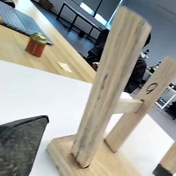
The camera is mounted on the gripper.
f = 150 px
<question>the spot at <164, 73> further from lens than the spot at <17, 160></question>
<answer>Yep.</answer>
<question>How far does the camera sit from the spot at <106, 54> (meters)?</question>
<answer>0.182</answer>
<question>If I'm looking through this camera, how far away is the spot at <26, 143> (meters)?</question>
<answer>0.073</answer>
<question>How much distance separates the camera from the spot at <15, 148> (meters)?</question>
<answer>0.066</answer>
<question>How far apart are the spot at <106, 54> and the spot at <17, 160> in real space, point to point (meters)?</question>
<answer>0.146</answer>
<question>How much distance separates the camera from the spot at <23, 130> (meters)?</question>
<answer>0.072</answer>
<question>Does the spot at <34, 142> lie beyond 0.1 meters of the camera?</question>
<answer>Nope.</answer>
